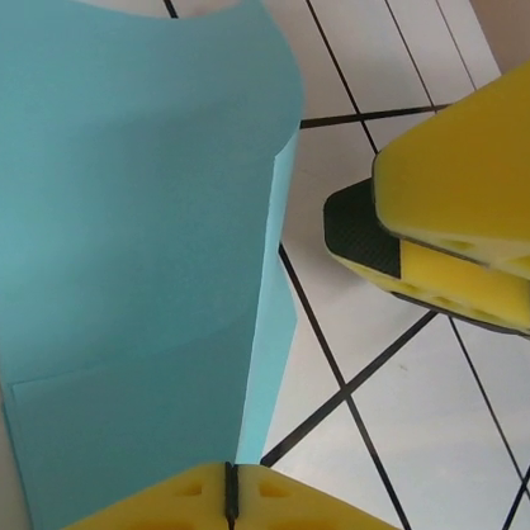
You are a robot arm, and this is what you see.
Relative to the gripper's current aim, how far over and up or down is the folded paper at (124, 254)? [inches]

1.1 inches left, 1.0 inches up.

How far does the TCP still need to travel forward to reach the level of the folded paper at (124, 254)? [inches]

2.3 inches.

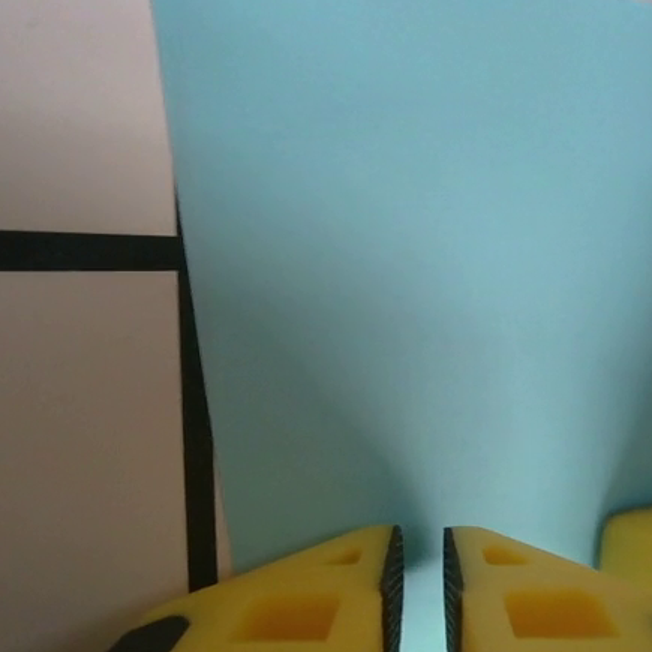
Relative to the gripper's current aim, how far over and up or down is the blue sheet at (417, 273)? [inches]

0.0 inches left, 1.5 inches up.

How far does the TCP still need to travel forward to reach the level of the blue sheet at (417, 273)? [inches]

0.9 inches.

